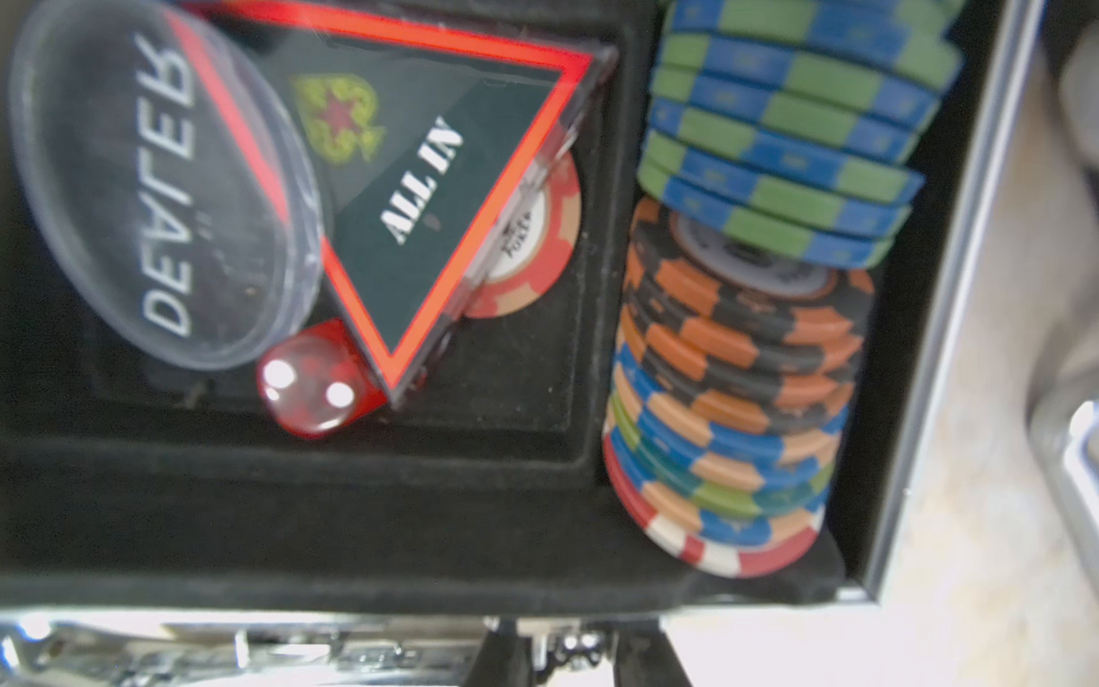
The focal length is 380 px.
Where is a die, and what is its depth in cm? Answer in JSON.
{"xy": [316, 386], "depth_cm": 7.7}
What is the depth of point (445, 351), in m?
0.09
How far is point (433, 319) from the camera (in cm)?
7.9
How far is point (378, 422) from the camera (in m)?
0.09
